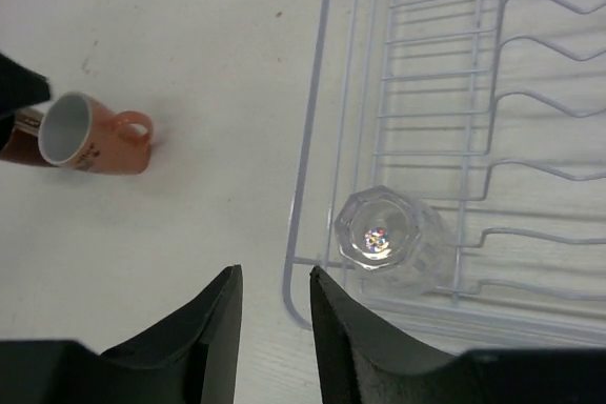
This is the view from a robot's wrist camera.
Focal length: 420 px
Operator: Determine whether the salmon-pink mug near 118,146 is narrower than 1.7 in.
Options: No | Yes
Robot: No
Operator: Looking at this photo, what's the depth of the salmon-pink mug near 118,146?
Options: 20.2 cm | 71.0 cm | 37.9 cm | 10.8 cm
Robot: 37.9 cm
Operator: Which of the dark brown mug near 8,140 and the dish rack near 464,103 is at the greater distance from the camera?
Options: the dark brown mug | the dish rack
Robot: the dark brown mug
